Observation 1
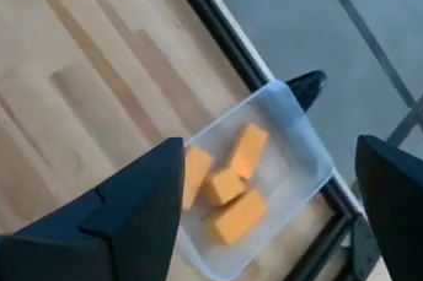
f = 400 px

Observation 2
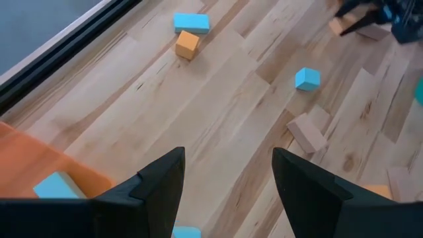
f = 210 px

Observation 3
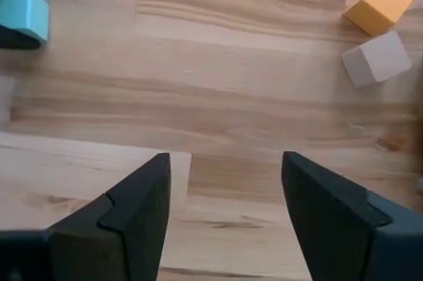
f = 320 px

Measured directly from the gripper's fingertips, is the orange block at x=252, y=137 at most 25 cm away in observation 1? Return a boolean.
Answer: false
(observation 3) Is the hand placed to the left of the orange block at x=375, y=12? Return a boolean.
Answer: true
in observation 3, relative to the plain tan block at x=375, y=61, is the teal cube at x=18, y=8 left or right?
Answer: left
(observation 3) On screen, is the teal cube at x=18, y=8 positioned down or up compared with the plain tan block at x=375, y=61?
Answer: up
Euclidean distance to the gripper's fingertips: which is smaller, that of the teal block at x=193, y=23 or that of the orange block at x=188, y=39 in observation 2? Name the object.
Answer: orange block
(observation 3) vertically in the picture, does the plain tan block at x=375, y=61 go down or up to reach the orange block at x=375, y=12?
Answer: up
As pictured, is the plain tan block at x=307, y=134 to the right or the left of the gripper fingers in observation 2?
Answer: right
